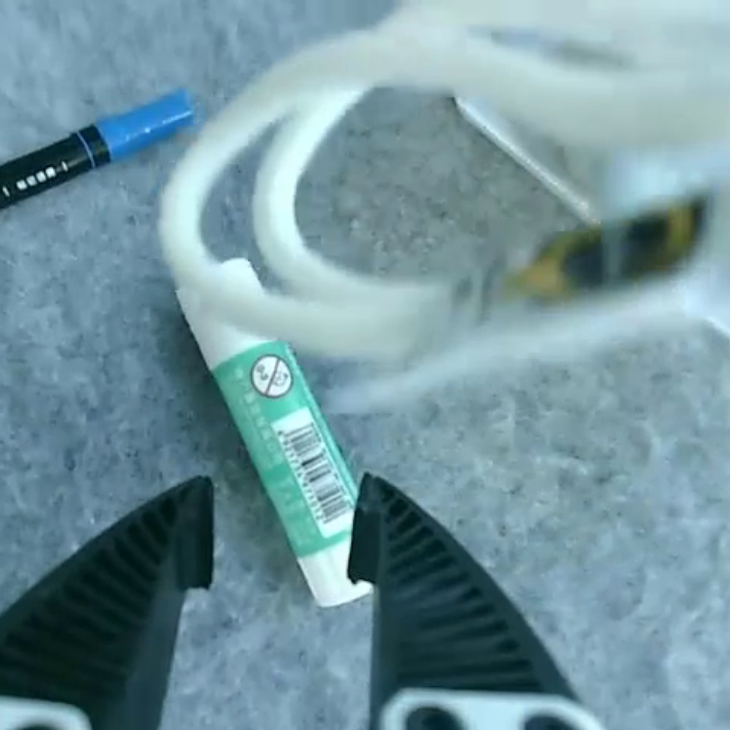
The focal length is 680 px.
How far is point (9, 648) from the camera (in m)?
0.083
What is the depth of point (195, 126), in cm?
18.4
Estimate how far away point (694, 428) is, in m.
0.193
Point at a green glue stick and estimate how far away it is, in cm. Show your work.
Location: (306, 479)
Edge pixels: (249, 453), (322, 419)
Size in pixels = sqrt((322 - 249)^2 + (453 - 419)^2) = 81 px
Actual size: about 1.8 cm
Distance = focal length * actual size / size in pixels = 680 * 1.8 / 81 = 15.1 cm
